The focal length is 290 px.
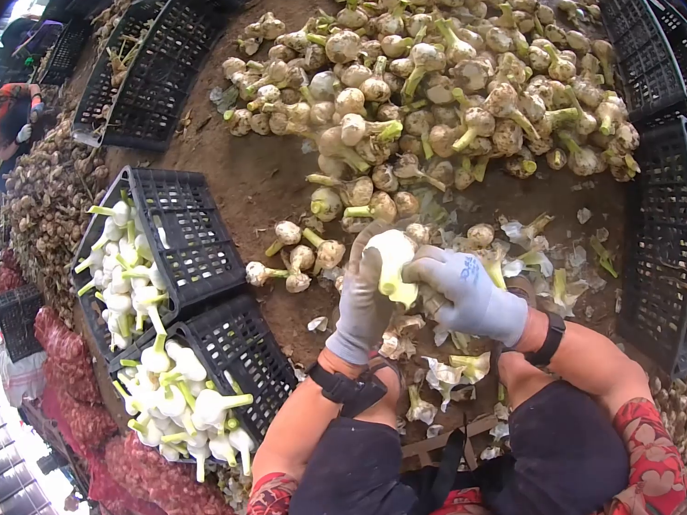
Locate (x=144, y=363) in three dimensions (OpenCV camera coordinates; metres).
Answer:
(-0.367, 0.185, 0.400)

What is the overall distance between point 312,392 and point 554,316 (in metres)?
0.301

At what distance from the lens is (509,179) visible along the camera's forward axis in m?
0.445

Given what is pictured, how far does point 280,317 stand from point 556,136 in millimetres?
681

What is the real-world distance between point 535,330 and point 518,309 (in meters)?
0.031

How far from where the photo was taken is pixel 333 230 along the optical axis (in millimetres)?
542

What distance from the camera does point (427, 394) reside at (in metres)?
0.542

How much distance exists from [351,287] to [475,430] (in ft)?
1.610

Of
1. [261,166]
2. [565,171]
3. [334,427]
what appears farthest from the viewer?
[261,166]

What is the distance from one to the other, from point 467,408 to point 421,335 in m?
0.215

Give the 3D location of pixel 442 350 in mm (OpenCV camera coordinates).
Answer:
(196, 180, 515)

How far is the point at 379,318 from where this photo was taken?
0.334 meters

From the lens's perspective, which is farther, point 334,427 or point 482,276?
point 334,427

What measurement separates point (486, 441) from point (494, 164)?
2.014 feet

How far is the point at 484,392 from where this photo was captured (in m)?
0.507

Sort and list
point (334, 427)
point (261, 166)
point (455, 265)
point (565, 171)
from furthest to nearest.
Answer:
1. point (261, 166)
2. point (565, 171)
3. point (334, 427)
4. point (455, 265)

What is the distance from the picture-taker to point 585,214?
0.408 m

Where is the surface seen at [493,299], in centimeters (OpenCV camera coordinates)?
(15.3, 4.1, 26.0)

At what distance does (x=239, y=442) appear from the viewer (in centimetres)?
40.4

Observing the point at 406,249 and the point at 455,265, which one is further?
the point at 406,249

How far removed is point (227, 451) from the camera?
0.408 m

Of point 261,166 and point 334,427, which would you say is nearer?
point 334,427

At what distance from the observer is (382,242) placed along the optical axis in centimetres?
31.8
